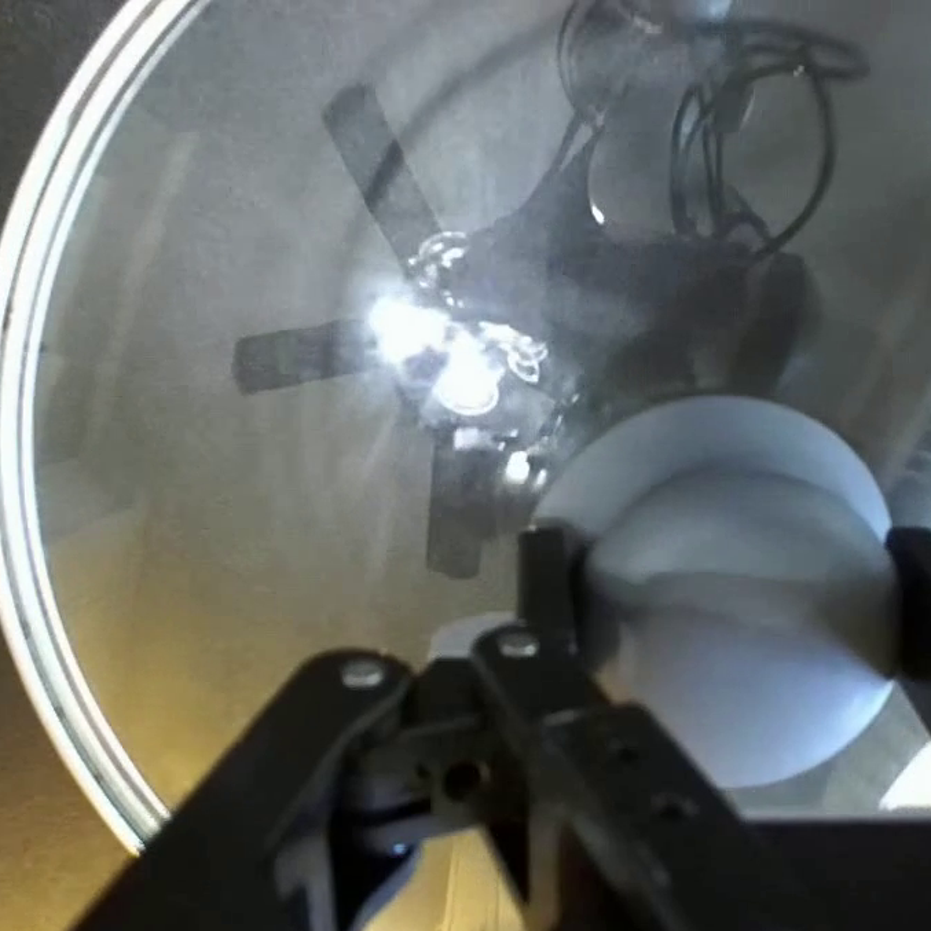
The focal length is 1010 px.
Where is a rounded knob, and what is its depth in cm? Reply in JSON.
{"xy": [747, 688], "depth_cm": 14.7}
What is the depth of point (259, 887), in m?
0.086
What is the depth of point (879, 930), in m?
0.083
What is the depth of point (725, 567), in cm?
14.4
